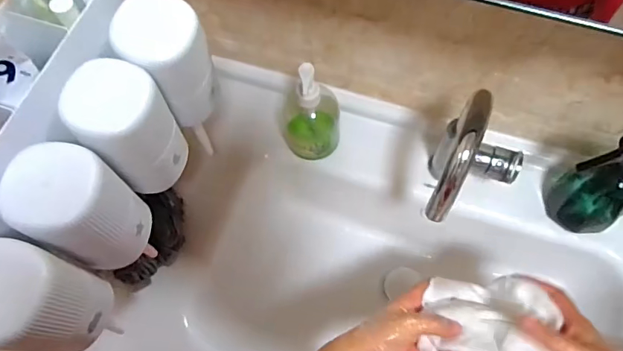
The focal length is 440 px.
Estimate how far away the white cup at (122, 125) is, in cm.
37.0
